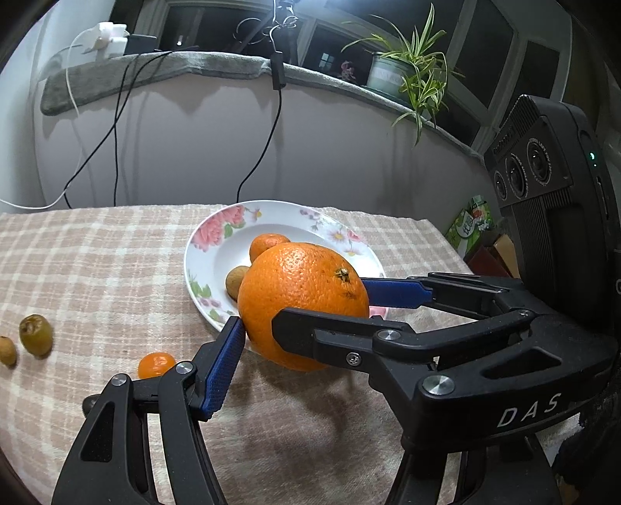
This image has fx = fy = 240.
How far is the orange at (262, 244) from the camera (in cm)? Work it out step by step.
True size ≈ 3.1 cm
Opposite edges: (249, 252), (281, 234)
Size in the image = √((281 − 249)² + (252 − 234)²) = 37 px
Distance from the camera = focal length × true size / size in the image = 240 × 3.1 / 37 = 20.1 cm
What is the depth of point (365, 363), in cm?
6.8
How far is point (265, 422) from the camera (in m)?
0.13
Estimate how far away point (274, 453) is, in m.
0.11
